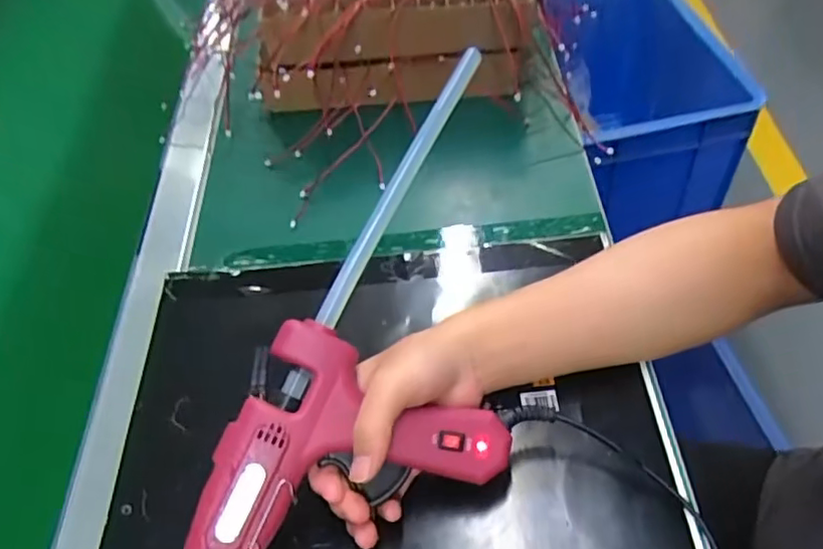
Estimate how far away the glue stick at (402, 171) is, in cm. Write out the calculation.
Edges: (476, 47), (322, 325)
Physical size: about 19.8 cm
Size in pixels = sqrt((476 - 322)^2 + (325 - 47)^2) = 318 px
Focal length: about 620 px
Distance = focal length * physical size / size in pixels = 620 * 19.8 / 318 = 38.6 cm
